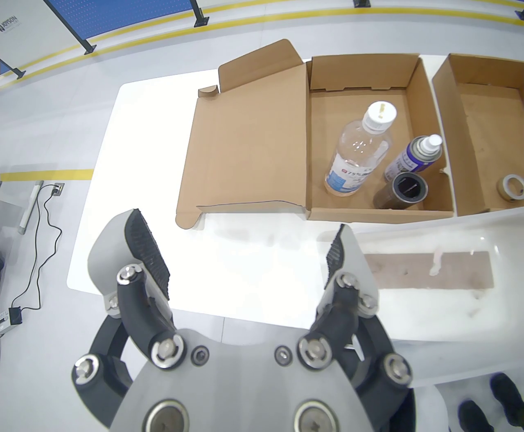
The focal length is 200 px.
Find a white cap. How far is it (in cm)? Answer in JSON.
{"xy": [381, 113], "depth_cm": 20.2}
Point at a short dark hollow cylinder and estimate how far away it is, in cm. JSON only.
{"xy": [406, 189], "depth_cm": 29.7}
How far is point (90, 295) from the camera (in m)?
1.250
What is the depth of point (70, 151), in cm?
167.1
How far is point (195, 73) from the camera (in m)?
0.521
